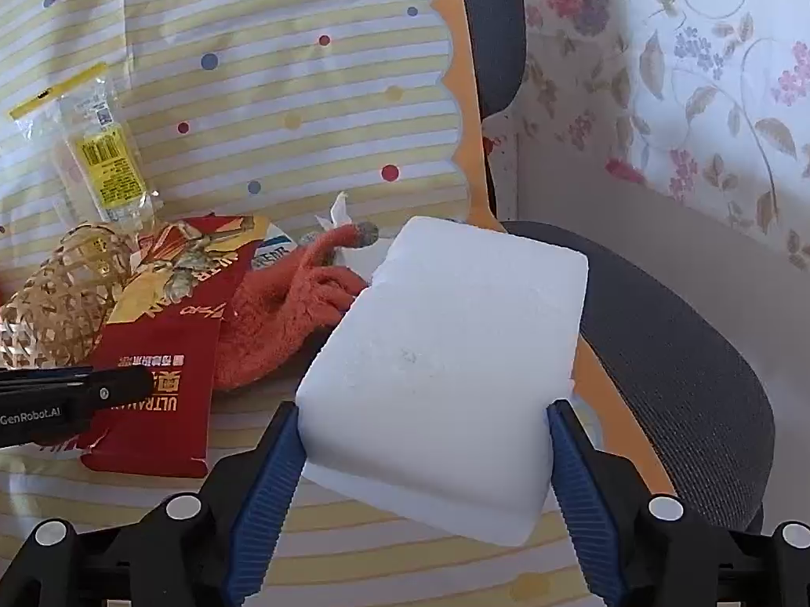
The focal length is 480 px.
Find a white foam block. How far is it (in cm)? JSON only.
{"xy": [449, 354], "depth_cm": 12.6}
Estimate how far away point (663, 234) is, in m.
0.585
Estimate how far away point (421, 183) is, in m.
0.431
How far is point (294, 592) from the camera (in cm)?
16.1
